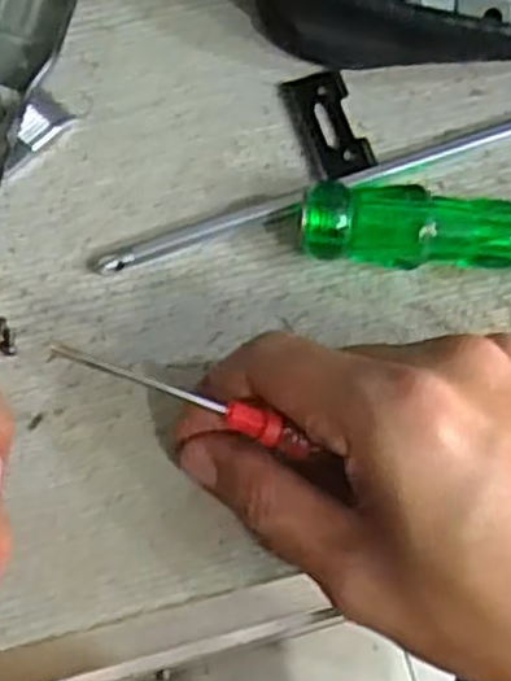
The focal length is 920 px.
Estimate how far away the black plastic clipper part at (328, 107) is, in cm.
32.2
